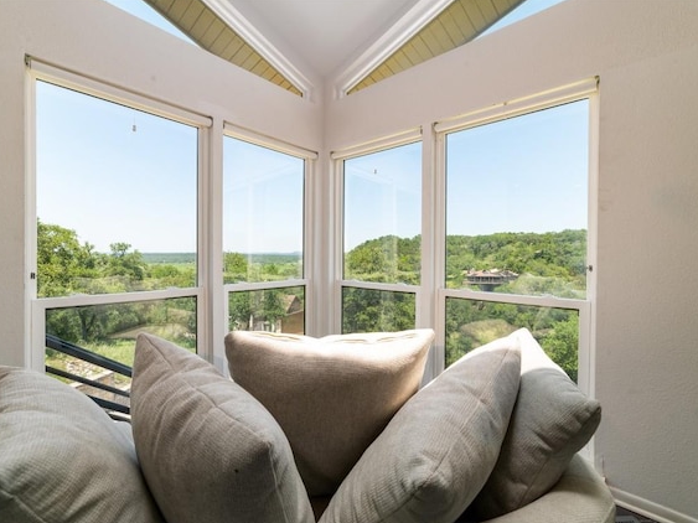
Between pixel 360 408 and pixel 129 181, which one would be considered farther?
pixel 129 181

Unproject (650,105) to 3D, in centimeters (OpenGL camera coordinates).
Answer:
(129, 66, -150)

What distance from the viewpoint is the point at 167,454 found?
1.98 feet

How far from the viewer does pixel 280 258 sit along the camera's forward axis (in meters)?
2.66

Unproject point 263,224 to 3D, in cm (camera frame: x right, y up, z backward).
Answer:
(-63, 27, -252)

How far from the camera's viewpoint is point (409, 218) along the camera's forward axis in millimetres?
2401

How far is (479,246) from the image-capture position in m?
2.09

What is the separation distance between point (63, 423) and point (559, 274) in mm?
2006

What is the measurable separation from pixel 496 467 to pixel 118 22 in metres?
2.40

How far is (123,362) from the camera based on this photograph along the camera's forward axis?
1.85 m

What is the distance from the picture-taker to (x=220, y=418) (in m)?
0.60

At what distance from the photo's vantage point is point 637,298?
152 centimetres

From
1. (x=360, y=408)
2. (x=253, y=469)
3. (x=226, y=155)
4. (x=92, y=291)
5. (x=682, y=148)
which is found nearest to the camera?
(x=253, y=469)

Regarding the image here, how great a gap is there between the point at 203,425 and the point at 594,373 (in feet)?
5.78

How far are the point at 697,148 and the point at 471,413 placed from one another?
1.51 metres

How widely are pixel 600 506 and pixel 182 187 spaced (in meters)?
2.28

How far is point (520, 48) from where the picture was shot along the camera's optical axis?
1831 mm

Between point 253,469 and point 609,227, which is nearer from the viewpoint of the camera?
point 253,469

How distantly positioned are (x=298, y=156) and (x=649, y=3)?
6.90 feet

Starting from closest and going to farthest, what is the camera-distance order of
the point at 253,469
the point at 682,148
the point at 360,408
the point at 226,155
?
the point at 253,469 < the point at 360,408 < the point at 682,148 < the point at 226,155

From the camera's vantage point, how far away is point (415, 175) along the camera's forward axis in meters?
2.36

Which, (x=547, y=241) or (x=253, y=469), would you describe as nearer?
(x=253, y=469)

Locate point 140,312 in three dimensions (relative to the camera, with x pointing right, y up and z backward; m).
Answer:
(-1.16, -0.29, -1.91)
